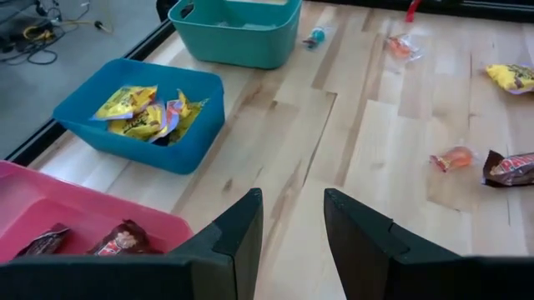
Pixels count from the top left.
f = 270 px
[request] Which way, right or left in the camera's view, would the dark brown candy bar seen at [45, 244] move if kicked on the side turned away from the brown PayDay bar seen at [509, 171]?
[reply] right
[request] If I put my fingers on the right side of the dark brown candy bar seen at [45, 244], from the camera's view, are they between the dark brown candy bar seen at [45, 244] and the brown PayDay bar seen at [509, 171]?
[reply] yes
